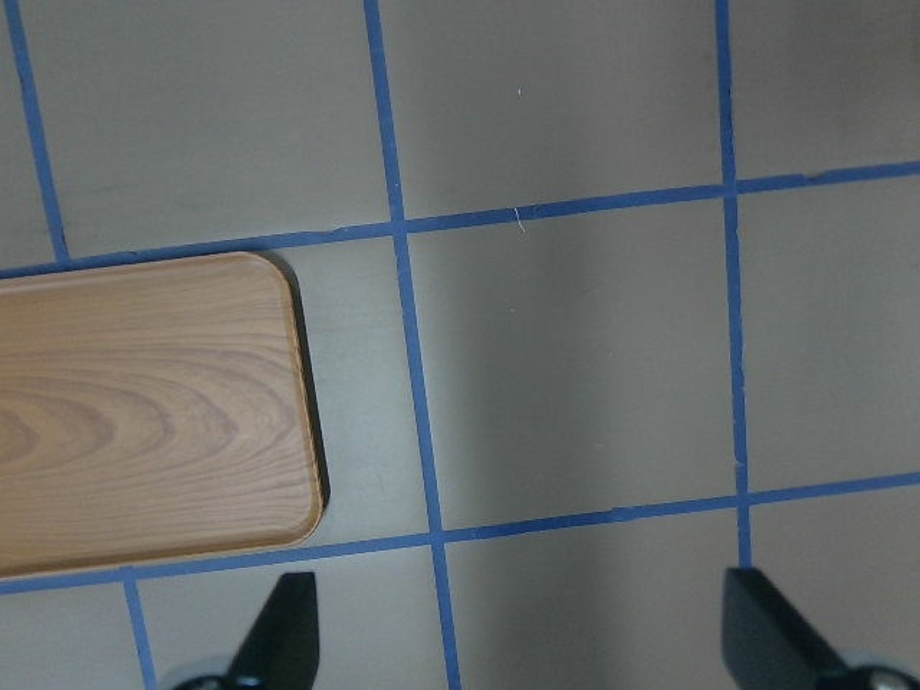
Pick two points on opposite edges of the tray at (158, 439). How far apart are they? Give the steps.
Real span ≈ 22.2 cm
Edge pixels: (130, 266), (163, 556)
Apparent span = √((163 − 130)² + (556 − 266)²) = 292 px
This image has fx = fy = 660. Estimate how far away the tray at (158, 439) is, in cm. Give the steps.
Depth = focal length × real span / apparent span = 660 × 22.2 / 292 = 50.2 cm
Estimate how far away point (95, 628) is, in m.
0.523
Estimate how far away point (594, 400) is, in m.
0.504
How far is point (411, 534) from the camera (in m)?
0.517
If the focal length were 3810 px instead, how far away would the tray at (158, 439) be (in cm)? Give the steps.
Depth = focal length × real span / apparent span = 3810 × 22.2 / 292 = 289.7 cm
